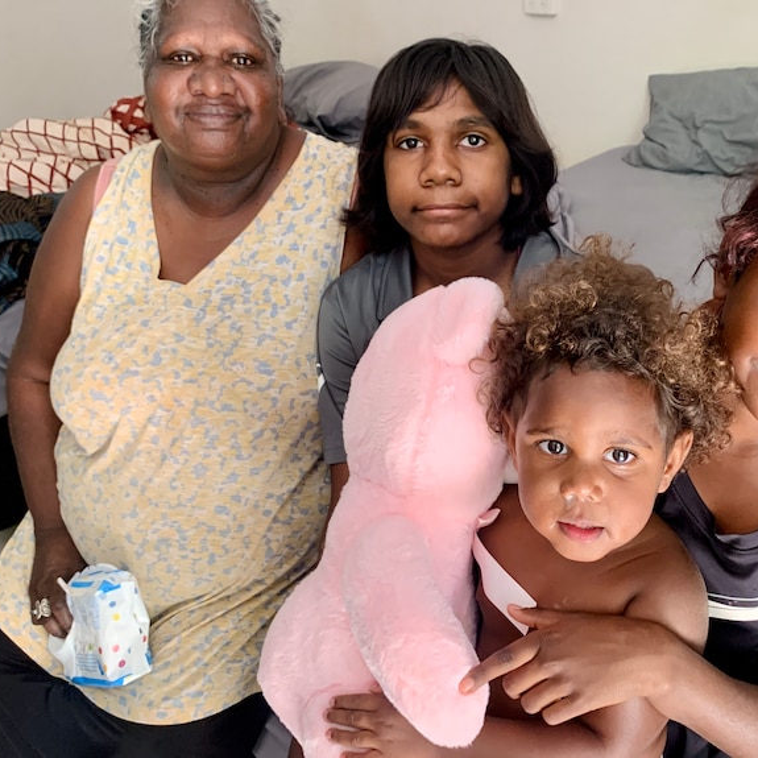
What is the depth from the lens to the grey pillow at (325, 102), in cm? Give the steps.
Edges: (284, 73), (378, 73)
Actual size parallel to the image plane ≈ 29.8 cm
Apparent size = 378 - 284 = 94 px
Focal length ≈ 790 px
Depth = focal length * actual size / apparent size = 790 * 29.8 / 94 = 250.4 cm
